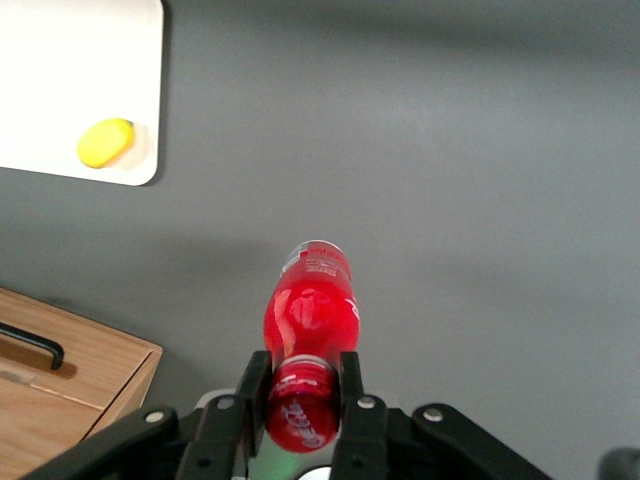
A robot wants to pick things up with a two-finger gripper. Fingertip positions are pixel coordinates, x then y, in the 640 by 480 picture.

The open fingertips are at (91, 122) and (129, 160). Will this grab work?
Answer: Yes

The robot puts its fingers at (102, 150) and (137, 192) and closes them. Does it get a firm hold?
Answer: No

